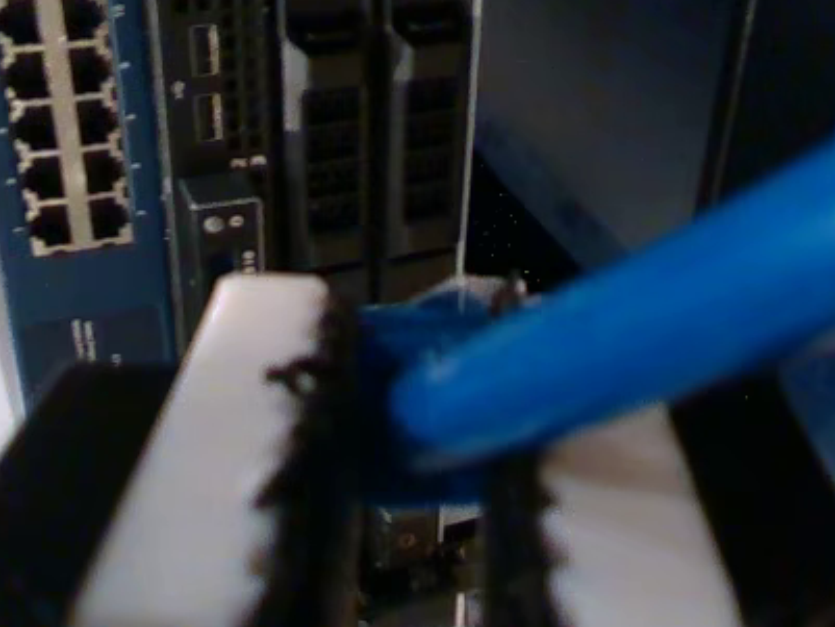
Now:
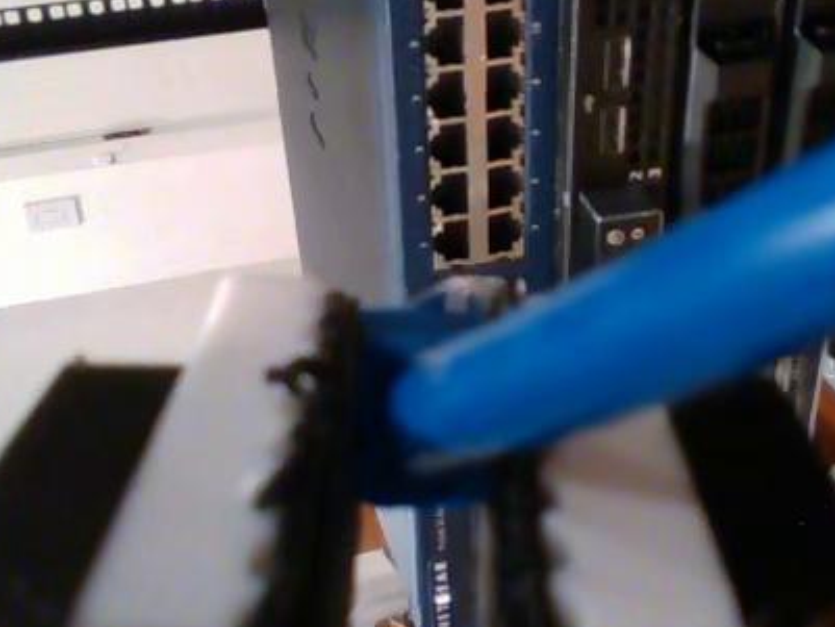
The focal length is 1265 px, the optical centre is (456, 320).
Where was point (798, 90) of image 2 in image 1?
[395, 83]
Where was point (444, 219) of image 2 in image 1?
[40, 204]
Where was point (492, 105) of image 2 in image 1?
[79, 87]
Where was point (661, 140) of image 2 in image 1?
[261, 128]
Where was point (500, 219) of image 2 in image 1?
[103, 204]
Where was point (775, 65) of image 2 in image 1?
[368, 58]
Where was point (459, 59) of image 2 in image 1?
[36, 39]
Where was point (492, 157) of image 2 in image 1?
[86, 141]
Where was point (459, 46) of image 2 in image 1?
[35, 26]
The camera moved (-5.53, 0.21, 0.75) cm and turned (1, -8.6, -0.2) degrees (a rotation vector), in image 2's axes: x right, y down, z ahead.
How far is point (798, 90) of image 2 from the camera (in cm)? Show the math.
Match in image 1: (395, 83)
Lens distortion: small
Without the rotation = (395, 83) rotated by (-1, 8.6, 0.2) degrees = (586, 105)
Disparity in x = 586 - 798 = -212 px
Pixels from centre = 586 - 456 = 130 px
Depth = (focal length * move right - pixels from centre * move ahead) / disparity = (1265 * (-5.53) - 130 * 0.75) / (-212) = (-6995.45 - 97.5) / (-212) = -7092.95 / (-212) = 33.5 cm
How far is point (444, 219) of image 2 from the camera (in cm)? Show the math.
Match in image 1: (40, 204)
Lens distortion: small
Without the rotation = (40, 204) rotated by (-1, 8.6, 0.2) degrees = (243, 229)
Disparity in x = 243 - 444 = -201 px
Pixels from centre = 243 - 456 = -213 px
Depth = (focal length * move right - pixels from centre * move ahead) / disparity = (1265 * (-5.53) - (-213) * 0.75) / (-201) = (-6995.45 - (-159.75)) / (-201) = -6835.7 / (-201) = 34.0 cm
